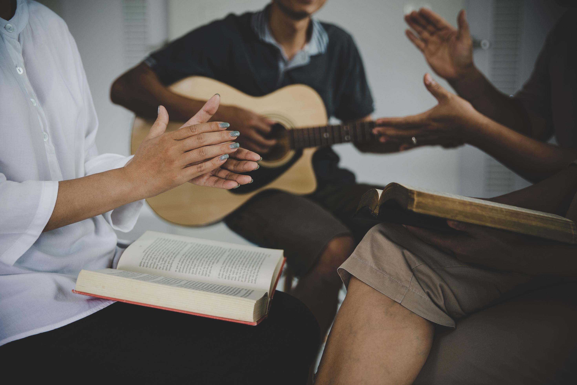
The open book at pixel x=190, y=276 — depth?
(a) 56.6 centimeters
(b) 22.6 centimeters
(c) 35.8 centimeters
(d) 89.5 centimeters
(a)
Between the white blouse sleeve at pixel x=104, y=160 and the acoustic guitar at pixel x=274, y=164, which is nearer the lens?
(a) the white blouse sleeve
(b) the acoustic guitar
(a)
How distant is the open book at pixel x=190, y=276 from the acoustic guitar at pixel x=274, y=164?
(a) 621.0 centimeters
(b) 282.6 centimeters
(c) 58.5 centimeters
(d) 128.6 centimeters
(c)
